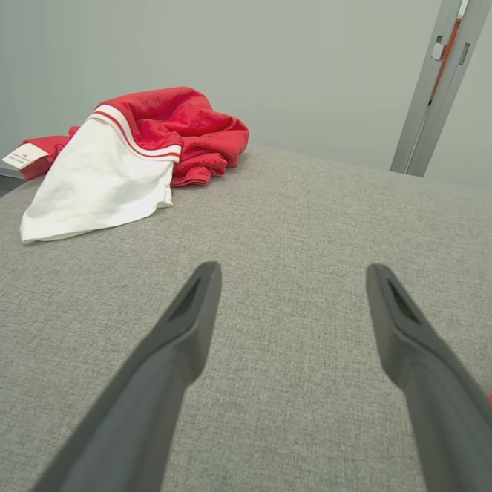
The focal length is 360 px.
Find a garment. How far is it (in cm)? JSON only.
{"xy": [152, 143], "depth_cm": 32.5}
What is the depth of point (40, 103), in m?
0.80
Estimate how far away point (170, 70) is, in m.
0.71
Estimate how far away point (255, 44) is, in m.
0.67
